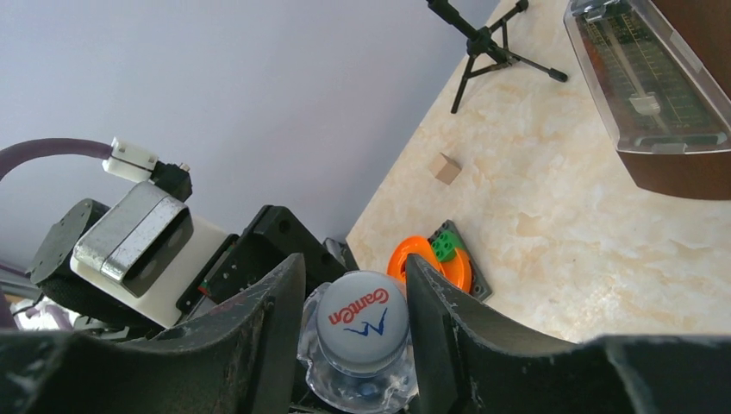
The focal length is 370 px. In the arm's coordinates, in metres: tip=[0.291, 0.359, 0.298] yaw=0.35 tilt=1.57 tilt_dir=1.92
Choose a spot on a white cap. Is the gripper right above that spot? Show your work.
White cap: at (361, 306)
Where the gripper would land: (644, 384)
Offset right in the picture ≈ 0.007 m (measured parallel to the ground, though from here the point appears left of the landing spot)
Offset up in the picture ≈ -0.023 m (measured parallel to the ground, though from here the point appears above the landing spot)
Picture right, in the arm's axes = (cos(yaw), sin(yaw)) = (cos(0.35), sin(0.35)) = (0.939, 0.343)
Picture up, in the arm's axes = (-sin(yaw), cos(yaw)) = (-0.343, 0.939)
Move = offset right * picture right + offset up * picture up = 0.007 * (0.939, 0.343) + (-0.023) * (-0.343, 0.939) = (0.014, -0.019) m
Goal = tip + move = (0.291, 0.359) + (0.014, -0.019) = (0.305, 0.340) m
Distance to move = sqrt(0.014^2 + (-0.019)^2) = 0.024 m
Lined up (within 0.02 m)? 0.024 >= 0.02, so no
